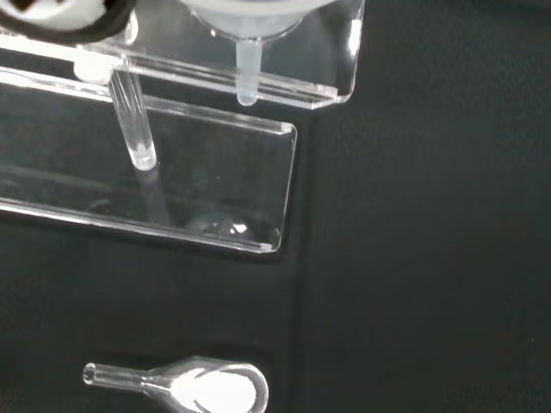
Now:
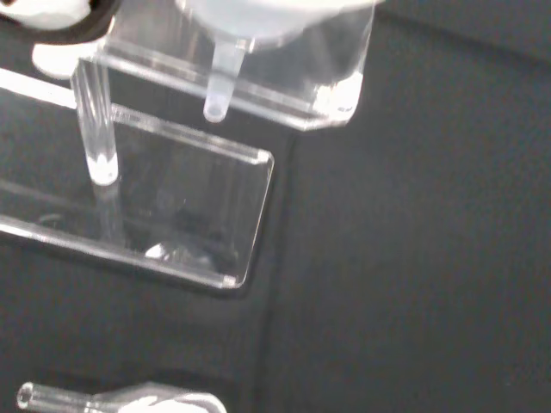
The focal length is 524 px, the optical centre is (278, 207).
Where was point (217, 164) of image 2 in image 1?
[245, 140]
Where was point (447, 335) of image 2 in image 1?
[476, 279]
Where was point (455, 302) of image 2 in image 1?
[483, 247]
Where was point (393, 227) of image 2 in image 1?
[417, 182]
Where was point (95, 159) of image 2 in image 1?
[135, 148]
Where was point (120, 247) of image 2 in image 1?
[166, 225]
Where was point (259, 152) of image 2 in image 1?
[282, 124]
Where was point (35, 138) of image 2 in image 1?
[79, 133]
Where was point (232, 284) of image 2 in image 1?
[269, 250]
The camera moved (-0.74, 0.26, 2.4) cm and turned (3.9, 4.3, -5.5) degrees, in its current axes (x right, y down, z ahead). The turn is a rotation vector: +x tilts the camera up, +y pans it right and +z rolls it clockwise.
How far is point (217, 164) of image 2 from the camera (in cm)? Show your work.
In image 1: (245, 140)
Lens distortion: small
Corrected for the turn = (245, 140) rotated by (-3.9, -4.3, 5.5) degrees = (211, 171)
Parallax in y = 171 - 164 = 7 px, too small to triangulate
Estimated depth ≈ 34.4 cm
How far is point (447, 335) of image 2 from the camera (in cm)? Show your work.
In image 1: (476, 279)
Lens distortion: small
Corrected for the turn = (476, 279) rotated by (-3.9, -4.3, 5.5) degrees = (425, 330)
Parallax in x = 425 - 447 = -22 px
Pixels from centre = 425 - 278 = 147 px
Depth = (focal length × move right - pixels from centre × move ahead) / parallax = (524 × (-0.74) - 147 × 2.4) / (-22) = (-387.76 - 352.8) / (-22) = -740.56 / (-22) = 33.7 cm
